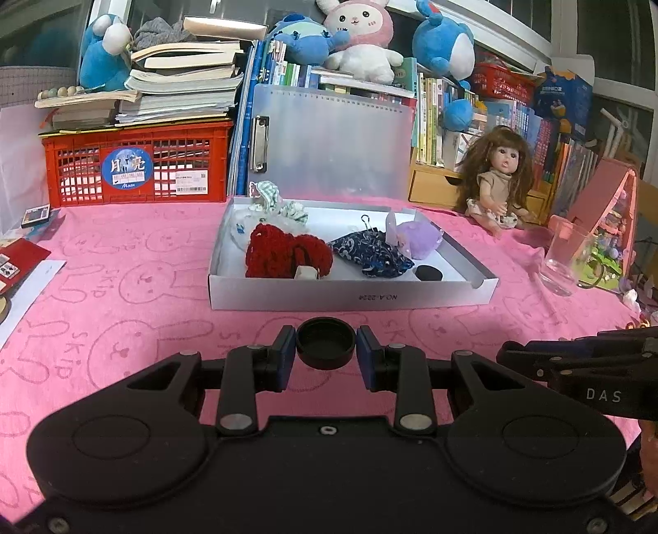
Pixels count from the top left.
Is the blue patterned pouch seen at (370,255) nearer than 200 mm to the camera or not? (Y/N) N.
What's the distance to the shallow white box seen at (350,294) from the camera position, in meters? 0.273 m.
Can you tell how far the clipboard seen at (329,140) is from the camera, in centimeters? 54.5 cm.
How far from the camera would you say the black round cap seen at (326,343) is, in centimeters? 16.0 cm.
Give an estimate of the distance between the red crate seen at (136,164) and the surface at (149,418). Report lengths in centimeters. 54.2 cm.
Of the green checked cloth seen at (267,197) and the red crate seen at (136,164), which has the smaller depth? The green checked cloth.
